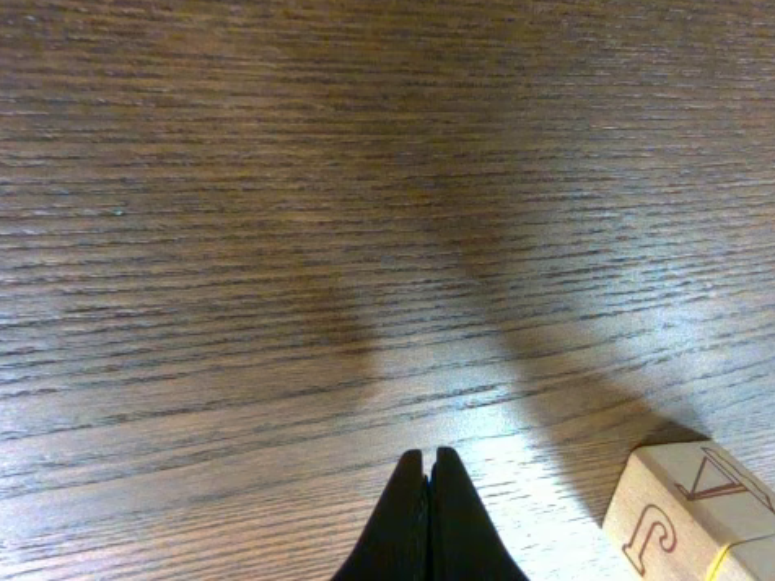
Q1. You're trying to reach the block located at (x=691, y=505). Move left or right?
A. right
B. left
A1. A.

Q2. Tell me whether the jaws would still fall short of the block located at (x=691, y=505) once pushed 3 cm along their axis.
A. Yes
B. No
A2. B.

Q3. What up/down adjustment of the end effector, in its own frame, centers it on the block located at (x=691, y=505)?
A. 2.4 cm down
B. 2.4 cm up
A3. A.

